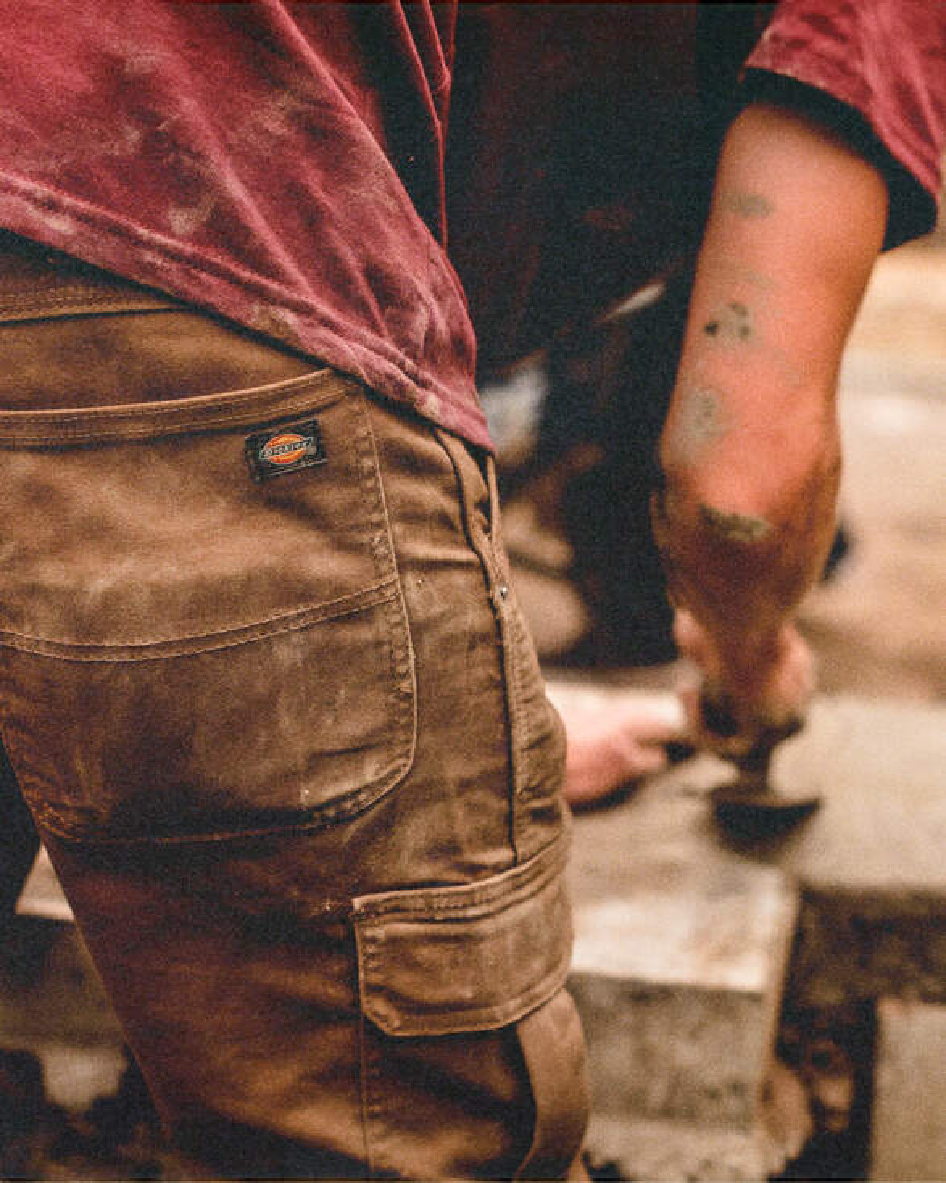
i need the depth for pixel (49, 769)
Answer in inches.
43
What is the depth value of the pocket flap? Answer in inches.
44
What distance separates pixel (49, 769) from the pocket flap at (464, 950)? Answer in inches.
11
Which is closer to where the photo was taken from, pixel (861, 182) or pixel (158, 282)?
pixel (158, 282)
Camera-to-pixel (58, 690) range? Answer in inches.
42
